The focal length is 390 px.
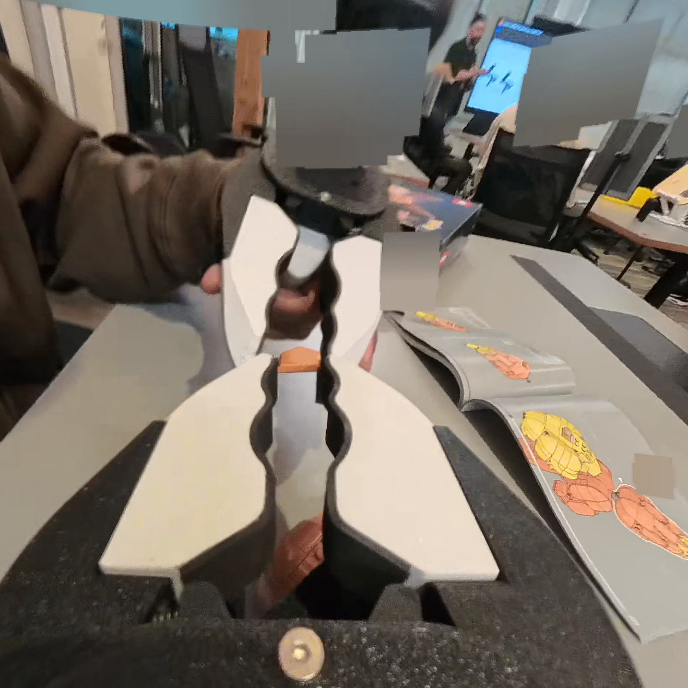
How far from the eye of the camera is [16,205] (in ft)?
0.904

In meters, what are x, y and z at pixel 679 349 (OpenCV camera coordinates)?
(0.444, 0.013, 0.577)

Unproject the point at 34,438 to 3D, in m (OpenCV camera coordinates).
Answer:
(-0.193, 0.059, 0.215)

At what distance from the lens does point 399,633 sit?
0.050m

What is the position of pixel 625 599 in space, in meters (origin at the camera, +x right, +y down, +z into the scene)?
(0.160, 0.148, 0.228)

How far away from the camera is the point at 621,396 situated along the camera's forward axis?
1.425 feet

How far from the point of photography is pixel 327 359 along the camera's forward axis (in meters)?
0.122

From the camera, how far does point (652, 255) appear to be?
478.1 centimetres

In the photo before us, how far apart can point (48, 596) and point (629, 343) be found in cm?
65.6

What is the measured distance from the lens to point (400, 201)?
62.1 centimetres

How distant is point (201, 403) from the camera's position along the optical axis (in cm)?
9.6

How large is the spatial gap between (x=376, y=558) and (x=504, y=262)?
0.748 meters

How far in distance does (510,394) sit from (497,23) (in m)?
5.940

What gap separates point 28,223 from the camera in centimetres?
32.4

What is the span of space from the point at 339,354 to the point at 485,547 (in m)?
0.112

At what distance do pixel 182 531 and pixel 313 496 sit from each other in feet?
0.599

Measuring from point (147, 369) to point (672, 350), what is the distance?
647 millimetres

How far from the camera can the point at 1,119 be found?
28.0 cm
